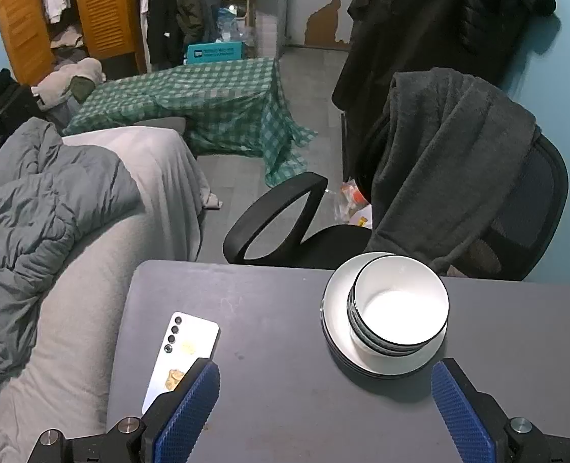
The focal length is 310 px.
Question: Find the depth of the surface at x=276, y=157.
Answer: About 149.4 cm.

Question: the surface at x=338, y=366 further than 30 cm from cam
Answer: Yes.

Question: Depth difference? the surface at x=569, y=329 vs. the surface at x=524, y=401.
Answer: About 6.1 cm.

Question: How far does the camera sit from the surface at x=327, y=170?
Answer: About 155.0 cm.

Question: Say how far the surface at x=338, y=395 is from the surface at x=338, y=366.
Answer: About 3.9 cm.

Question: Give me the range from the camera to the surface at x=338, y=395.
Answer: About 35.4 cm.

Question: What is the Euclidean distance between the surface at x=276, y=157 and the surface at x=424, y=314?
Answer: About 128.5 cm.

